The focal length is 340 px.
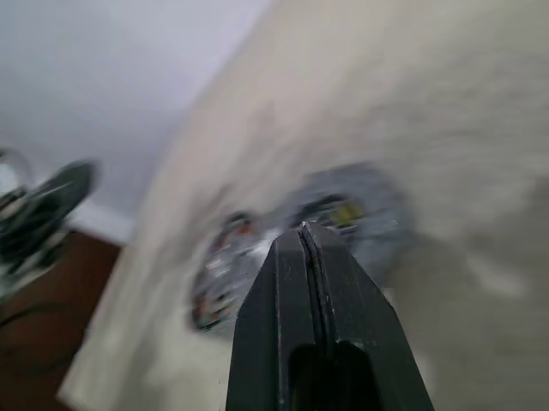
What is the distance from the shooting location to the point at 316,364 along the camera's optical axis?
61 mm

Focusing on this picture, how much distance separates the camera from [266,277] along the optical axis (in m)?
0.08

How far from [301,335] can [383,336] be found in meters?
0.01

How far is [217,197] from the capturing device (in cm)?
40.6

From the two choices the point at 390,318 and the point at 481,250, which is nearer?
the point at 390,318

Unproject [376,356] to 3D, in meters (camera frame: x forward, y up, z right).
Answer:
(0.058, -0.026, 0.018)

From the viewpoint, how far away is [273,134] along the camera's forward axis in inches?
14.00

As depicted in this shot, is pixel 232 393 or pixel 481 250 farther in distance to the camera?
pixel 481 250

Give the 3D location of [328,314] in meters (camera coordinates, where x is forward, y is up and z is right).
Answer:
(0.064, -0.021, 0.011)

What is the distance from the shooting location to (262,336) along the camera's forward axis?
6.2 centimetres

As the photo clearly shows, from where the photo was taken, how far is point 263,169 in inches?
12.93

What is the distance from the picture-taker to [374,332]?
0.06 meters

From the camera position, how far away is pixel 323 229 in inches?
3.64

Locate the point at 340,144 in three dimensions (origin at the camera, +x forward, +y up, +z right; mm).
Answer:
(239, 44, 49)

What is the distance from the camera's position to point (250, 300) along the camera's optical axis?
7.1 cm

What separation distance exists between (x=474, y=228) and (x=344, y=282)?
0.292 ft

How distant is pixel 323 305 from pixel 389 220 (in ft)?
0.32
